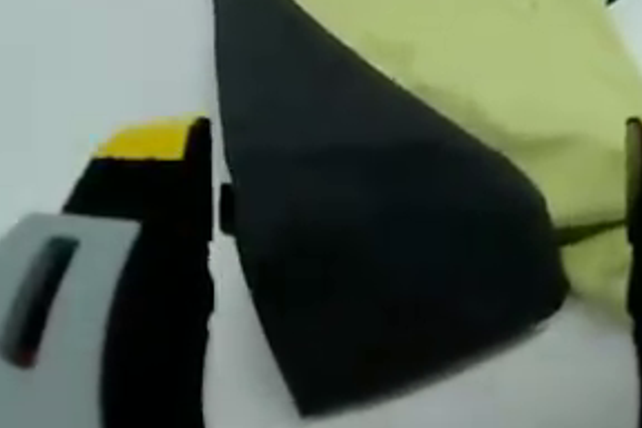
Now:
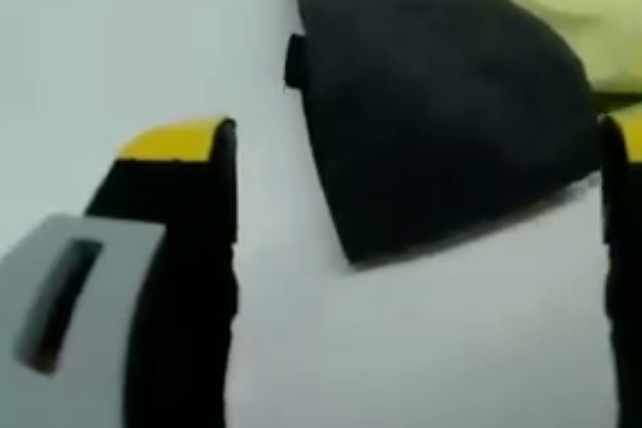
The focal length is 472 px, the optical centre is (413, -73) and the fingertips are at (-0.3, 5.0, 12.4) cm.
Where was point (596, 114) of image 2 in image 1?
[558, 249]
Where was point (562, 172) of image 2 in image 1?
[520, 316]
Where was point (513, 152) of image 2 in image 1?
[469, 276]
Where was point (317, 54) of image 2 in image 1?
[245, 204]
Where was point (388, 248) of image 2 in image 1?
[343, 397]
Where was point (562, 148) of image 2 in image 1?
[523, 280]
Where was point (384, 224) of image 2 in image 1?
[335, 370]
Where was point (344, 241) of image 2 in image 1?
[295, 395]
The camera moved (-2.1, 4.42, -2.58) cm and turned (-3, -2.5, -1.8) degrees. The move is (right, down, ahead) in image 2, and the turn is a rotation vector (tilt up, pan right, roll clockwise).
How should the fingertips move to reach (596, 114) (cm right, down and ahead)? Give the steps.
Match in image 1: (558, 249)
Lens distortion: too large to triangulate
Depth ≈ 18.4 cm
Right of the camera ≈ 8.0 cm
Down from the camera ≈ 8.2 cm
Offset = (right, down, depth) − fingertips = (8.0, 8.2, 18.4) − (-0.3, 5.0, 12.4) = (8.3, 3.2, 6.0) cm
Between the fingers? no
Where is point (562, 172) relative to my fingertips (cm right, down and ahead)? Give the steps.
Match in image 1: (520, 316)
Lens distortion: too large to triangulate
Depth ≈ 16.7 cm
Right of the camera ≈ 6.1 cm
Down from the camera ≈ 10.0 cm
Offset = (right, down, depth) − fingertips = (6.1, 10.0, 16.7) − (-0.3, 5.0, 12.4) = (6.4, 5.0, 4.3) cm
Between the fingers? no
